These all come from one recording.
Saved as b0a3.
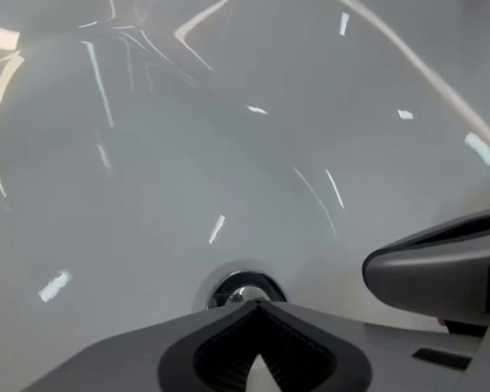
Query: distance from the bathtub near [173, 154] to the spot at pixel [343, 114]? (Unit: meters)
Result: 0.177 metres.
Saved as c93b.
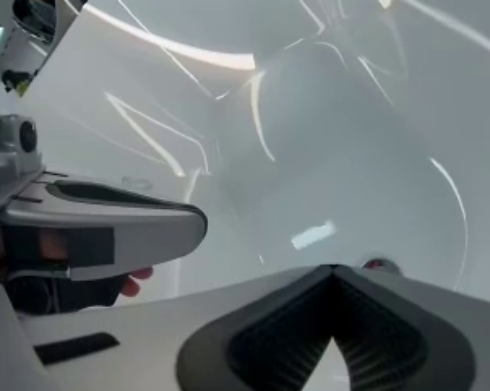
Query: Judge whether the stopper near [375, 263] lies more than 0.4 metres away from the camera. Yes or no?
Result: No.
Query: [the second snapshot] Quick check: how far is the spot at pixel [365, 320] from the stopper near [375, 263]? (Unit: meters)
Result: 0.263 metres.
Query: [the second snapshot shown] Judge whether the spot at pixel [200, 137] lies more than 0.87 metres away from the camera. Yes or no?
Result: No.
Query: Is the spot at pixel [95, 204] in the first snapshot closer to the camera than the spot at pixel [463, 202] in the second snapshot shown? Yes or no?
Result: Yes.
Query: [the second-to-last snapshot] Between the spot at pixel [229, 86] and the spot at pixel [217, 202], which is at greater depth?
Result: The spot at pixel [229, 86].
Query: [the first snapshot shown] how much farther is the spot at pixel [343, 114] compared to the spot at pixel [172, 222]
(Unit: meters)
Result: 0.028 metres.
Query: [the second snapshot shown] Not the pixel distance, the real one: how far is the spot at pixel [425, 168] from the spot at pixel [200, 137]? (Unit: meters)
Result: 0.569 metres.
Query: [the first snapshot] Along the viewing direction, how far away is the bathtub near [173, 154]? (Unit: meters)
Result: 0.163 metres.
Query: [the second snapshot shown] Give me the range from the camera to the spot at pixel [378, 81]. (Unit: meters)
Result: 0.325 metres.
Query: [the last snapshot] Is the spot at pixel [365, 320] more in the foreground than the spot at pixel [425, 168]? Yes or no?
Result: Yes.
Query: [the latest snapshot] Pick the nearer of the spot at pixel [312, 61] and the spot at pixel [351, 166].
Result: The spot at pixel [351, 166].
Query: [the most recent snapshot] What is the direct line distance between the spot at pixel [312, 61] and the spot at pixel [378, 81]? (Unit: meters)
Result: 0.242 metres.
